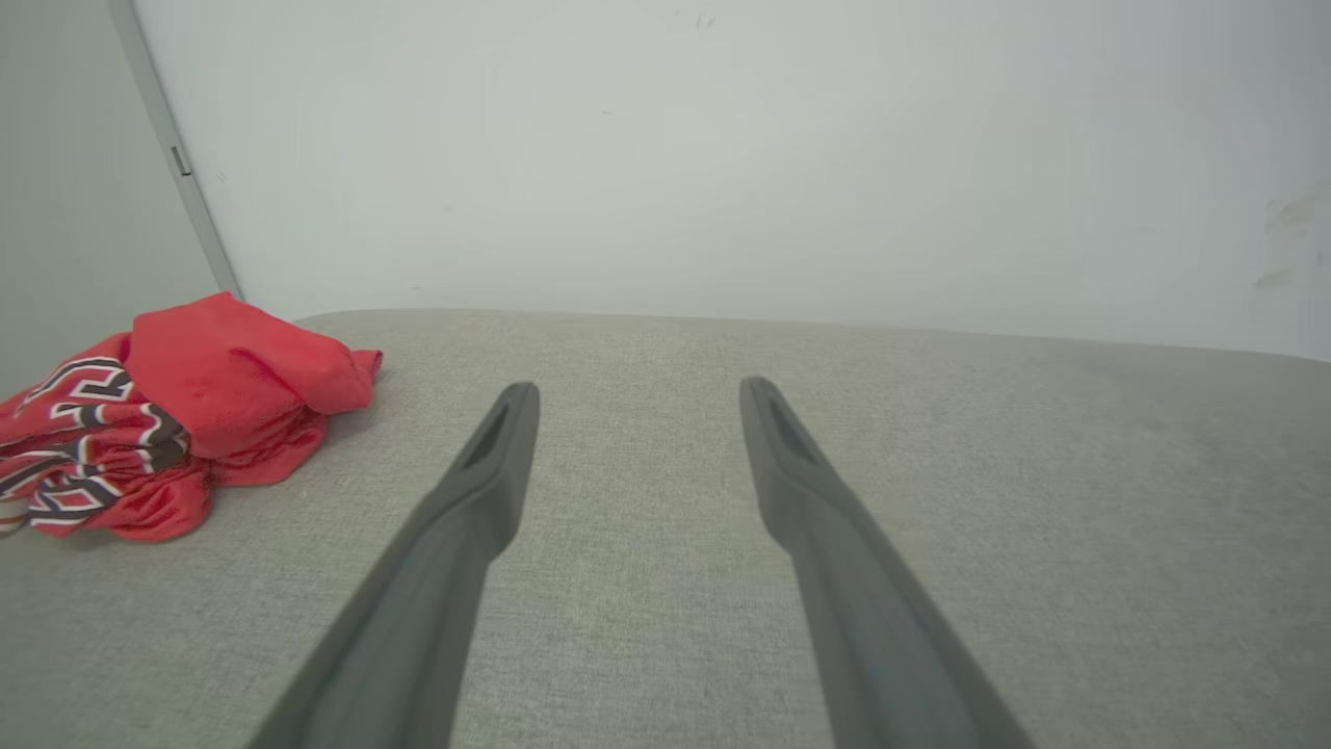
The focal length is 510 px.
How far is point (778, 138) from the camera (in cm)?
57.8
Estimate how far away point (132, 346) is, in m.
0.250
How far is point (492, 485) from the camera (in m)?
0.080
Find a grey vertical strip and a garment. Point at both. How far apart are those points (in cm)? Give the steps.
Grey vertical strip: pixel (201, 220), depth ≈ 65.8 cm
Garment: pixel (187, 409), depth ≈ 23.2 cm
Difference across the image ≈ 44.8 cm
Depth difference = 65.8 - 23.2 = 42.6 cm
Distance = sqrt(difference across the image^2 + depth difference^2) = sqrt(44.8^2 + 42.6^2) = 61.8 cm
